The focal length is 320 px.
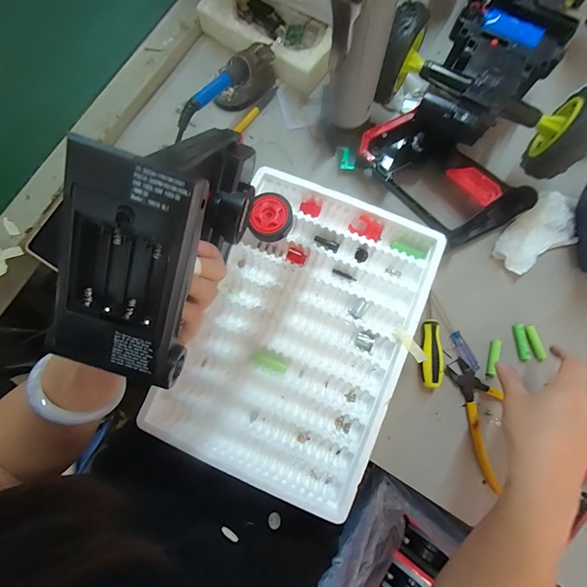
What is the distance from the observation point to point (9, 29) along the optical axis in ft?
2.276

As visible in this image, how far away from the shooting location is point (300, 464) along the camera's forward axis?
0.370 metres

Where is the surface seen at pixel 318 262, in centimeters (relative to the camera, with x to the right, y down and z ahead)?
(3.2, -4.0, 40.8)

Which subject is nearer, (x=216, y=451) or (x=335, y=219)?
(x=216, y=451)

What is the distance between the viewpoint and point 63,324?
183 mm

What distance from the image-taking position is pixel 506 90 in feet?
1.091

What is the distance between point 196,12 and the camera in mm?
466

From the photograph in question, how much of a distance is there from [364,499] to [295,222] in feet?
1.598

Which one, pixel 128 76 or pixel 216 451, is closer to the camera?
pixel 216 451

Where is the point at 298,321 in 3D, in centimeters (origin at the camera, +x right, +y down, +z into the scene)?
(0.6, 3.4, 39.1)

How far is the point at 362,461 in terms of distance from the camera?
1.111 ft

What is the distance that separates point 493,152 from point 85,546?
1.949ft

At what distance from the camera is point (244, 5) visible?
0.466 m

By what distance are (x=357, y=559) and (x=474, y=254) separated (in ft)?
1.823

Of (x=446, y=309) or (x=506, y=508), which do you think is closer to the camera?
(x=506, y=508)

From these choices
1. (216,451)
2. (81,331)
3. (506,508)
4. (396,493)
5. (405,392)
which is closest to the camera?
(81,331)

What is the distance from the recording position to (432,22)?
0.489 meters

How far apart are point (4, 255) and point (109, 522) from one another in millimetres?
391

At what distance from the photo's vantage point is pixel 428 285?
37.3 centimetres

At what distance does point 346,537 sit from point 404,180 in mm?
587

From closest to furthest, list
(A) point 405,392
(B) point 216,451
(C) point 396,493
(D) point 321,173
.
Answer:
(B) point 216,451 < (A) point 405,392 < (D) point 321,173 < (C) point 396,493

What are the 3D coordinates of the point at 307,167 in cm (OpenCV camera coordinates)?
(2.0, -17.9, 44.8)

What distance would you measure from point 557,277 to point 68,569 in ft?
1.837
